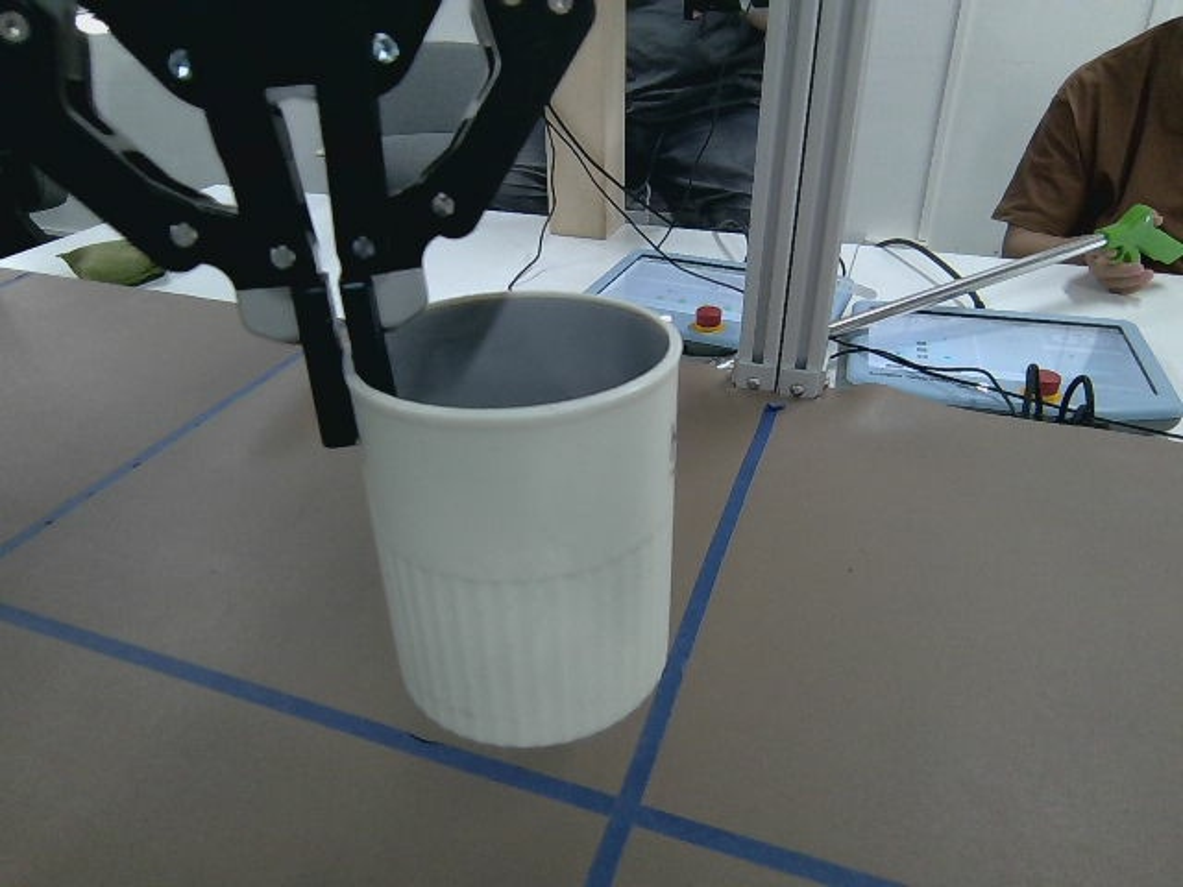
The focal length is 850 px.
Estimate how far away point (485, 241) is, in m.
1.318
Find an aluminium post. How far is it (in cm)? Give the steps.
Pixel: (795, 185)
Edge pixels: (755, 190), (847, 201)
Size in the image = √((847 - 755)² + (201 - 190)²) = 93 px
Actual size ≈ 6.1 cm
Depth = focal length · actual size / size in the image = 850 · 6.1 / 93 = 55.8 cm
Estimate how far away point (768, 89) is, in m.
0.550
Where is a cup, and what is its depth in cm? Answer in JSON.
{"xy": [527, 557], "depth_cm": 20.6}
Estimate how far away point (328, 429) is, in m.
0.220
